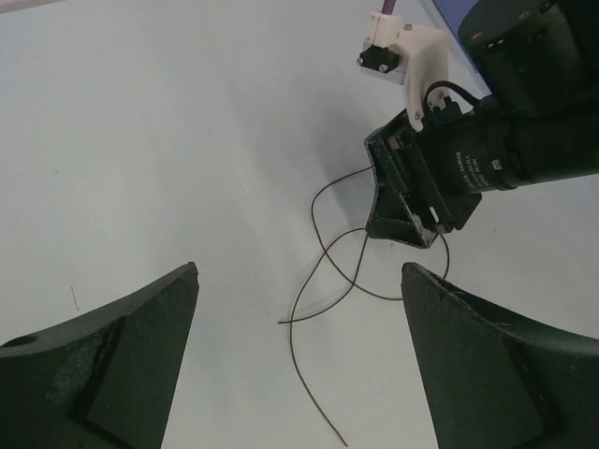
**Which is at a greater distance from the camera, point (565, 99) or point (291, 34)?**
Point (291, 34).

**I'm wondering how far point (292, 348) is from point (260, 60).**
Roughly 35.4 cm.

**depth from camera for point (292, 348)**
Roughly 36.7 cm.

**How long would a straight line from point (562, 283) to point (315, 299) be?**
Roughly 28.1 cm.

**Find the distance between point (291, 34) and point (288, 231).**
Roughly 27.4 cm.

